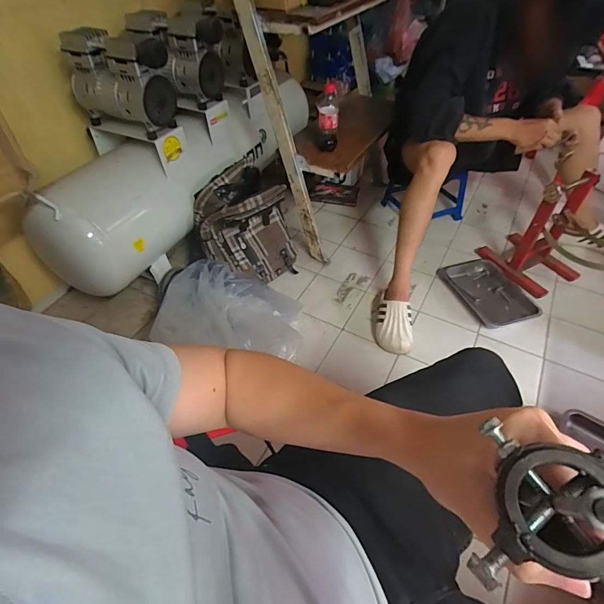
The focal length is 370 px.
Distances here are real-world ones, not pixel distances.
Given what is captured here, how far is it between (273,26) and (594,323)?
1.280 m

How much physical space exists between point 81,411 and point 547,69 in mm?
1303

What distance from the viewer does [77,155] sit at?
1075 millimetres

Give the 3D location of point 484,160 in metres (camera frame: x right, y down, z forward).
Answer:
(0.638, -0.494, 1.310)

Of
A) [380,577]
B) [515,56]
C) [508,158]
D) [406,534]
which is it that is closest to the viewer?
[380,577]

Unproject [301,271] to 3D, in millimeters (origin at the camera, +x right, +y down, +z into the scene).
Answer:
(-3, -111, 1361)

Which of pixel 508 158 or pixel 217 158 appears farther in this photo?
pixel 508 158

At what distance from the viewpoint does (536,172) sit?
5.929 ft

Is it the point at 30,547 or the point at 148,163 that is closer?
the point at 30,547

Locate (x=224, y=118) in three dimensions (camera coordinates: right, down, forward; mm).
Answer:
(-235, -556, 1134)

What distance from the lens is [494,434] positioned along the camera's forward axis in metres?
0.182

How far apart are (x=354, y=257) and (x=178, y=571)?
1313 millimetres

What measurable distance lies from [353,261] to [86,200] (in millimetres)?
885

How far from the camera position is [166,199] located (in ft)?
3.328

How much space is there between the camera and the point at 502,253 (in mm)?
1451

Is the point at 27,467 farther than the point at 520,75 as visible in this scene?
No

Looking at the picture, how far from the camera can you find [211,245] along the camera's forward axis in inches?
47.11

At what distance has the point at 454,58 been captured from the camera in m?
0.986

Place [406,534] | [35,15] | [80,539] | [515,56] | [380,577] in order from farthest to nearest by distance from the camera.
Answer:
[515,56] > [35,15] > [406,534] > [380,577] > [80,539]

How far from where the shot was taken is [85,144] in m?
1.048

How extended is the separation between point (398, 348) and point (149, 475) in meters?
0.991

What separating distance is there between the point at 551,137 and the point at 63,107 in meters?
1.259

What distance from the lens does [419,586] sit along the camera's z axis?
36.4 centimetres
